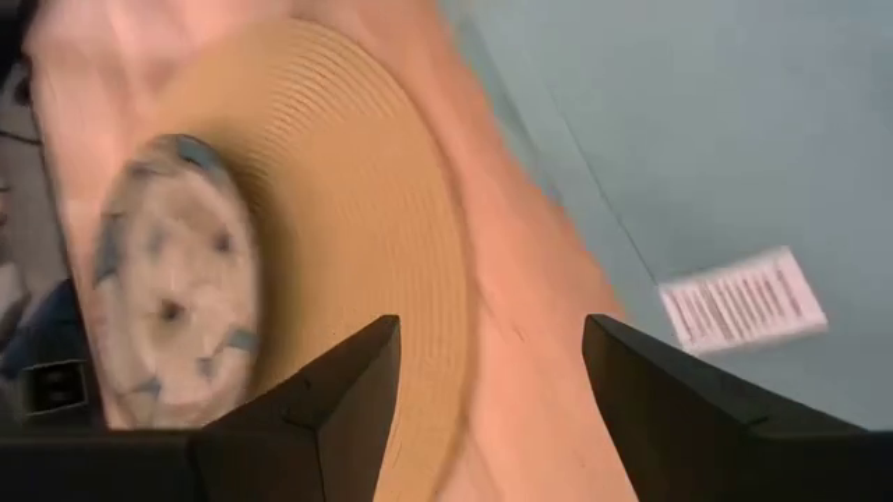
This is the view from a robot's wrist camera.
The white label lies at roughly 0.157 meters from the camera.
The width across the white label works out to 0.029 meters.
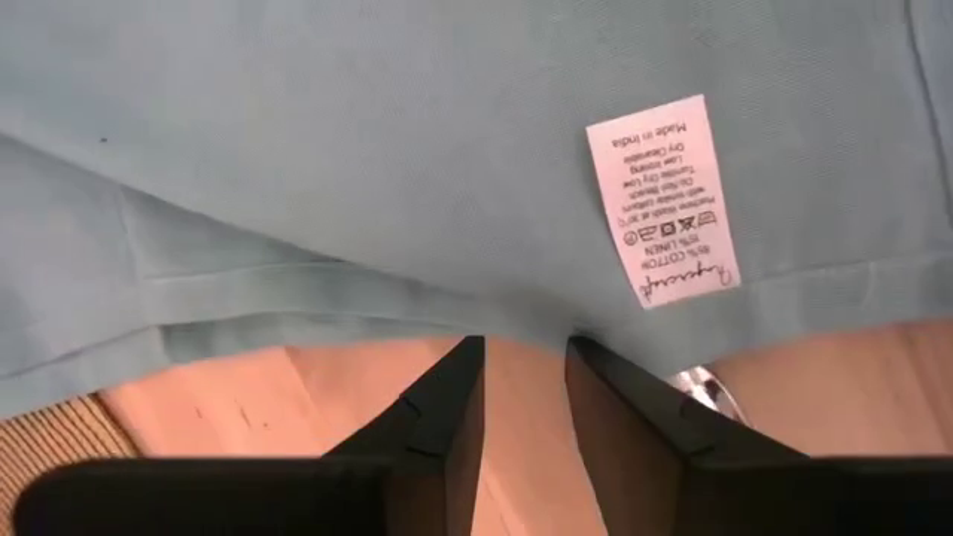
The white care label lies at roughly 0.101 meters from the camera.
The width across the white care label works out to 0.024 meters.
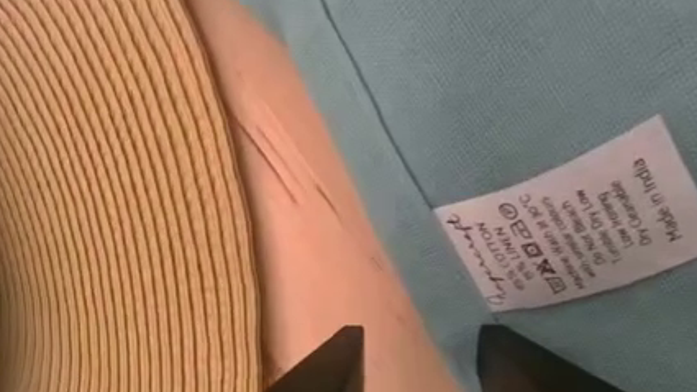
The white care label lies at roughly 0.089 meters from the camera.
